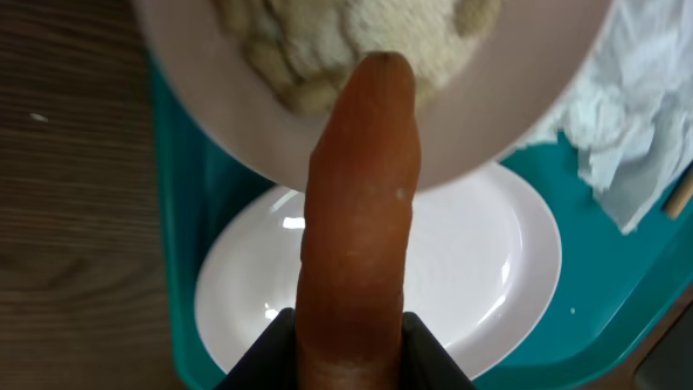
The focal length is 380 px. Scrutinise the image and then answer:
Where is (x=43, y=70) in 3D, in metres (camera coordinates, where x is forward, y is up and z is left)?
(0.137, 0.045, 0.110)

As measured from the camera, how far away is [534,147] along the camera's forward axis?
0.180 m

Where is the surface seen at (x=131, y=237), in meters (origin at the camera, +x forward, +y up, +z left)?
(0.179, -0.020, 0.102)

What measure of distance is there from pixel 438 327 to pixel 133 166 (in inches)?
7.56

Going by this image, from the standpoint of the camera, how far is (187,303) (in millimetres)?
188

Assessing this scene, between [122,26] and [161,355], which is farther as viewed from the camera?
[161,355]

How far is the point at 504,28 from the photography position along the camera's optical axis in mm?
135

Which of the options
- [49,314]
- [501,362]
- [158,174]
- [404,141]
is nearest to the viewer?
[404,141]

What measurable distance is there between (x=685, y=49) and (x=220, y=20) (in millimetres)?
149

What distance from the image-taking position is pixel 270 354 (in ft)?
0.226

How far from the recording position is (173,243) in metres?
0.168

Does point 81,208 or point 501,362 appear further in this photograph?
point 501,362

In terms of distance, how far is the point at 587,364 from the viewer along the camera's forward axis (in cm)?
27.9

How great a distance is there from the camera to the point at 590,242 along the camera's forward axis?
220 mm

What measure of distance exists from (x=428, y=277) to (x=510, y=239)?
0.161ft

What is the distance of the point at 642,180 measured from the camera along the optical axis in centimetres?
17.7

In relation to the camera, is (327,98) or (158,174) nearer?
(327,98)

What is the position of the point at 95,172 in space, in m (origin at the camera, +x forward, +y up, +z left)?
(0.160, 0.010, 0.106)

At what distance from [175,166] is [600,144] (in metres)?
0.176

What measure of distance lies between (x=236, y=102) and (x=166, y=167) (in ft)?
0.150

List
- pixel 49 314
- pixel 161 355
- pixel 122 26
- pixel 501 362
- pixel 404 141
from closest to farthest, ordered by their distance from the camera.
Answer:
pixel 404 141 < pixel 122 26 < pixel 49 314 < pixel 161 355 < pixel 501 362

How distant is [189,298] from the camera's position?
0.187 metres

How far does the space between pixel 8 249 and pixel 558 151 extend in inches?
10.33
